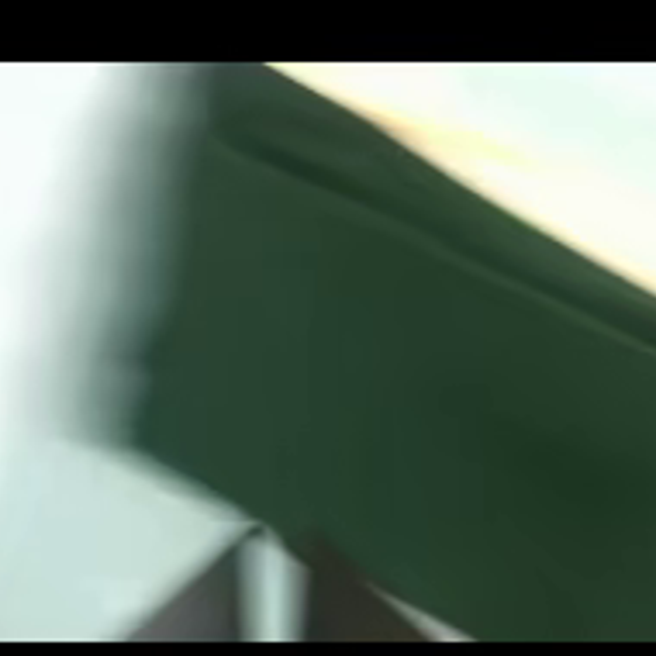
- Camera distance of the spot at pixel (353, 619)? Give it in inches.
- About 5.3in
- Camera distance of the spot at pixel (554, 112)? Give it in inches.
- About 17.1in
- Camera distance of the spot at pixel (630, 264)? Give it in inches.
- About 16.8in
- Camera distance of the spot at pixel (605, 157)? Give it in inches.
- About 16.9in
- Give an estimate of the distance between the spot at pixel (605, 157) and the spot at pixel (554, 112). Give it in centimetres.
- About 3.5cm
